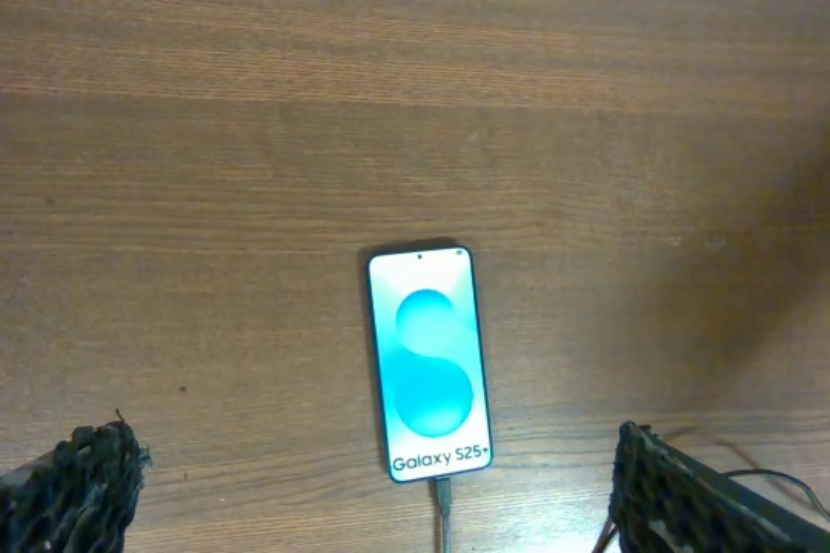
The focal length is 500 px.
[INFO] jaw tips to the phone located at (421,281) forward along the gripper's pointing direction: 9.4 inches
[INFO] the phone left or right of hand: right
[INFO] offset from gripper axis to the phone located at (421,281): 1.0 inches to the right, 3.3 inches down
